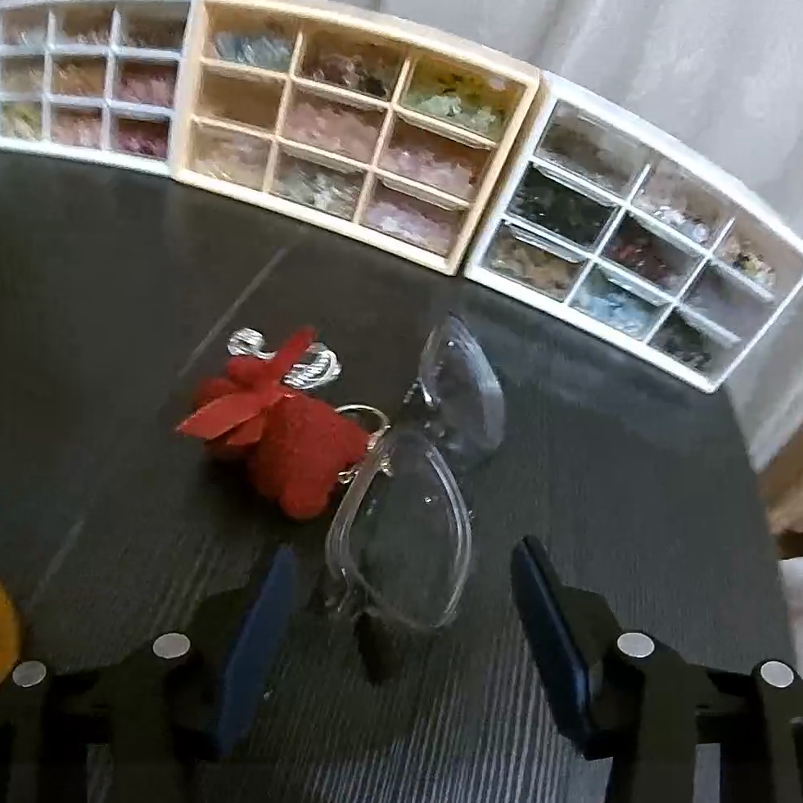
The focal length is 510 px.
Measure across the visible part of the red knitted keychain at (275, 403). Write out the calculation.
Physical size ≈ 4.8 cm
Endpoints: (227, 366), (354, 464)
Apparent size = √((354 - 227)² + (464 - 366)²) = 160 px
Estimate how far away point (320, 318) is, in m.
0.213
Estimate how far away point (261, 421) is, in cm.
13.3
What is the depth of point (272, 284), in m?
0.218
